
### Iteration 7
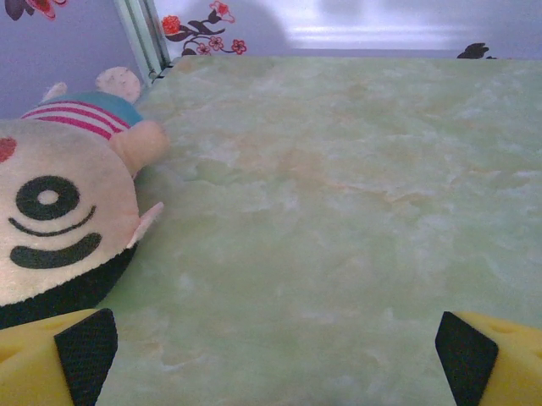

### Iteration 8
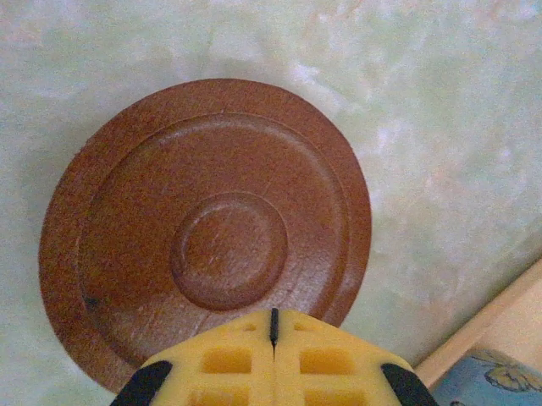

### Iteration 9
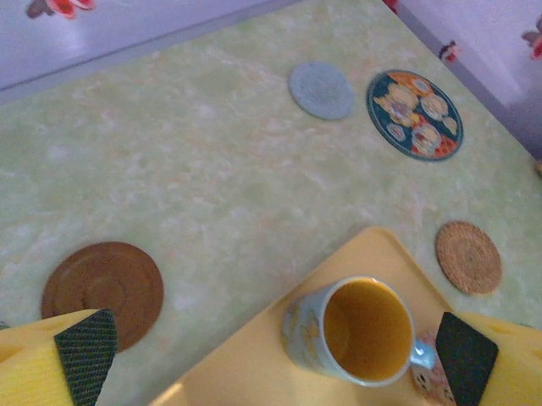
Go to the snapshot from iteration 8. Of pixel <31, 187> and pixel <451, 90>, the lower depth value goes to pixel <31, 187>.
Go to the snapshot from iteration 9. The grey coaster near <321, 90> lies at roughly 511 mm from the camera.
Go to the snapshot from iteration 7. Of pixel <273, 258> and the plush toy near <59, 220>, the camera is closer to the plush toy near <59, 220>.
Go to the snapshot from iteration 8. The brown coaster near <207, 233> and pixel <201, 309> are 26 mm apart.
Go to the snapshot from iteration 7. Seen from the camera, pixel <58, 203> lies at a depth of 146 mm.
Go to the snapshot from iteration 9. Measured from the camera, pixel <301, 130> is 478 mm away.
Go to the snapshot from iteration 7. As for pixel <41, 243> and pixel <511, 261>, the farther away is pixel <511, 261>.
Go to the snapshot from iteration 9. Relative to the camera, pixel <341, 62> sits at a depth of 556 mm.
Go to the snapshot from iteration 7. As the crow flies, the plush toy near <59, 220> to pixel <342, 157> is 195 mm.
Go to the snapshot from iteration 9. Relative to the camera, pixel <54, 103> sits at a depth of 395 mm.
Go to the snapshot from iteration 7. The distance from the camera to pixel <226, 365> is 163 mm.
